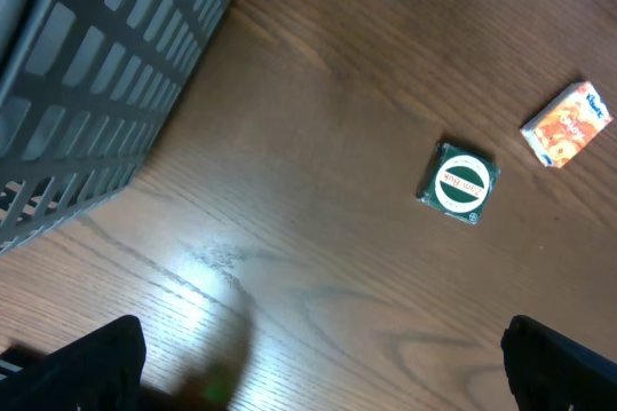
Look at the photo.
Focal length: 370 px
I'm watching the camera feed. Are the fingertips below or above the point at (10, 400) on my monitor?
In the image, the fingertips are above the point at (10, 400).

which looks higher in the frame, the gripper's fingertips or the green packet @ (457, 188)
The green packet @ (457, 188) is higher in the frame.

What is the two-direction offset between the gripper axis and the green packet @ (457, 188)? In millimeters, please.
Go 133 mm right and 71 mm down.

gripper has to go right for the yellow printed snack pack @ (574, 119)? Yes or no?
Yes

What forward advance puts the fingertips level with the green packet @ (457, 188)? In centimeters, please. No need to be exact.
26 cm along the approach axis.

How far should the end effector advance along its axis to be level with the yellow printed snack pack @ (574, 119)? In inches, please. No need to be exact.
Looks like 12 in.

